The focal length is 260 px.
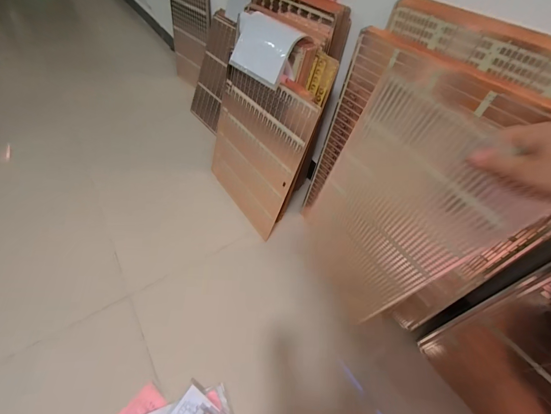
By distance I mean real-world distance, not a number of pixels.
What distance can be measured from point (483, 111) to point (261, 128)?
49.6 centimetres

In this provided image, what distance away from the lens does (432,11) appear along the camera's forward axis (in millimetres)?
458

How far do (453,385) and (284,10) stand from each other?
101.8 centimetres

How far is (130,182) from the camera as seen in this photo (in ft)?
3.617

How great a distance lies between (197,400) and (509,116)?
0.779 m

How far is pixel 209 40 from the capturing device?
1140mm

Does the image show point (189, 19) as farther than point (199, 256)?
Yes

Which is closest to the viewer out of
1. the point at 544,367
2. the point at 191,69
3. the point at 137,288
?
the point at 544,367

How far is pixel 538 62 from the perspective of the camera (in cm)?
36.9

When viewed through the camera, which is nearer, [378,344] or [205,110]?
[378,344]

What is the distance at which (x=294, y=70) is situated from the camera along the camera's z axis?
627 mm

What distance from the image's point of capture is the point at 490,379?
23.78 inches

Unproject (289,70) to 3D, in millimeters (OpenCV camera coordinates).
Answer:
(35, -327, 632)

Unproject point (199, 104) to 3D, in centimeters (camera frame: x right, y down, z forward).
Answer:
(-35.8, -48.2, 123.7)

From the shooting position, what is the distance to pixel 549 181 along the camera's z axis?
242mm

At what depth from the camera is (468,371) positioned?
24.29 inches

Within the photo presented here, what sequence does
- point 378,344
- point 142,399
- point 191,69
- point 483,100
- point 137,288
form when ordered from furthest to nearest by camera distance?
point 191,69 > point 378,344 > point 137,288 > point 142,399 > point 483,100

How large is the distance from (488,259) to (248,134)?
64.6 centimetres

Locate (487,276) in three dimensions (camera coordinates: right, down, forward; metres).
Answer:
(0.397, 0.130, 0.495)

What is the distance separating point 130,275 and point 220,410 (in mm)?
440

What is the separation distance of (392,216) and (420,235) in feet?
0.163

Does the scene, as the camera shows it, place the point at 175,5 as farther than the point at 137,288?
Yes

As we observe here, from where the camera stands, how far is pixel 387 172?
407mm
